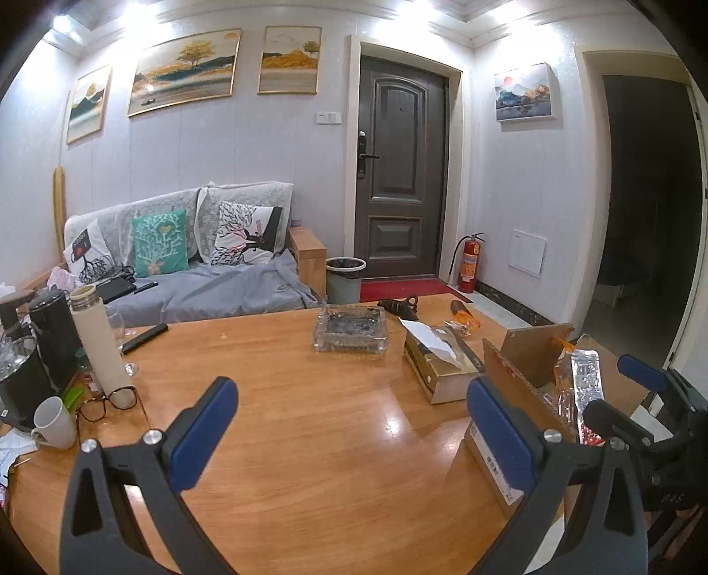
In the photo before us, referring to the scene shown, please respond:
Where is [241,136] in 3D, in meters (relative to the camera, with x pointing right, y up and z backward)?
(-0.701, 1.029, -1.393)

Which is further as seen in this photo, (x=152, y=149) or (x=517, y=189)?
(x=517, y=189)

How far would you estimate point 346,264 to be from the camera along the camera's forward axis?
1788 mm

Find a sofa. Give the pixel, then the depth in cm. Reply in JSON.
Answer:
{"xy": [199, 274], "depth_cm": 125.9}

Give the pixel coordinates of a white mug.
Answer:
(56, 421)

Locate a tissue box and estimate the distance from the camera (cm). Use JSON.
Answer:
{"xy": [437, 362], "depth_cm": 40.4}

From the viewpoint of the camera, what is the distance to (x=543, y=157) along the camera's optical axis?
50.95 inches

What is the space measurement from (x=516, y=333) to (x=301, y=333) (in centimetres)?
44.7

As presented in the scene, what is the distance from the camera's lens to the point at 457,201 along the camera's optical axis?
2.084 metres

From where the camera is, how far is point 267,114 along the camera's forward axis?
1384 millimetres

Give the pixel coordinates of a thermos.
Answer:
[95, 335]

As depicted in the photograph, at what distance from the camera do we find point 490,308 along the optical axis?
1.875 metres

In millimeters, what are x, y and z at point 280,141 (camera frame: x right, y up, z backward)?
(-463, 1010, -1487)

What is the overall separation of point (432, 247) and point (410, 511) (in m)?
2.383

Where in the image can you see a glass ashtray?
[349, 333]

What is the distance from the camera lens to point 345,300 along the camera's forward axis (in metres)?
1.664

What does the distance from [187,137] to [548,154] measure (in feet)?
7.689

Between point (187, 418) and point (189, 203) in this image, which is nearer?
point (187, 418)

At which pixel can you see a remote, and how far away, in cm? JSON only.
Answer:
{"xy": [144, 338], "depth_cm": 50.3}

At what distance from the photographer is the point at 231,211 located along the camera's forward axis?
140.2 centimetres

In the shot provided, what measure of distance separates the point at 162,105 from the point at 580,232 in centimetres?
275.8

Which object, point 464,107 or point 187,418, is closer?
point 187,418

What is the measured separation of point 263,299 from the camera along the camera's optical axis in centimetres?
108.2
